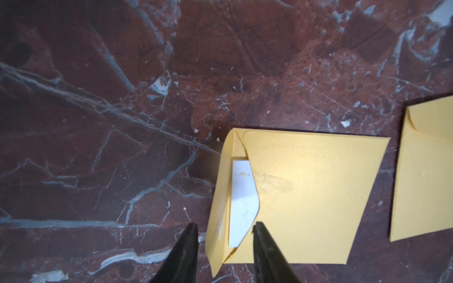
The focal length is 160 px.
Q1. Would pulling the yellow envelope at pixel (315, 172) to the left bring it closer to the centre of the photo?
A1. yes

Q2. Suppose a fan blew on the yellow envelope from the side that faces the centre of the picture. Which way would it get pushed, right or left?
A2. right

